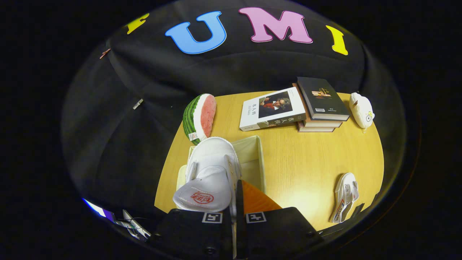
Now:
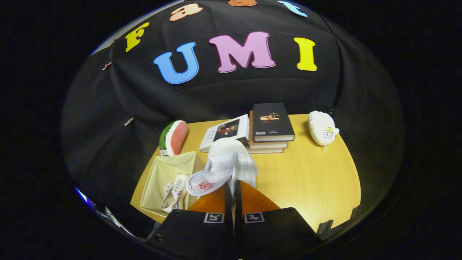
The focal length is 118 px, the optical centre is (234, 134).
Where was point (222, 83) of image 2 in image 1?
[256, 52]
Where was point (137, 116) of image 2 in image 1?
[148, 96]
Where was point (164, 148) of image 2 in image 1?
[192, 130]
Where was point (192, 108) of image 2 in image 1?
[218, 81]
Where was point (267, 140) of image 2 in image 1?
[324, 118]
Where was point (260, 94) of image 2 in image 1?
[298, 67]
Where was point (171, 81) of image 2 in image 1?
[190, 51]
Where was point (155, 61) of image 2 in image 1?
[167, 33]
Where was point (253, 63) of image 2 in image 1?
[291, 37]
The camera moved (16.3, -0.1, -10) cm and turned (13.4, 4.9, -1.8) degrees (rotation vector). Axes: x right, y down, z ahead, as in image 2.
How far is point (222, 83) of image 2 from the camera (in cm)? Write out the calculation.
In image 1: (256, 52)
Lens distortion: too large to triangulate
Depth ≈ 68.5 cm
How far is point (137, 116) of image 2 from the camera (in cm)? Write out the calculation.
In image 1: (148, 96)
Lens distortion: too large to triangulate
Depth ≈ 80.8 cm
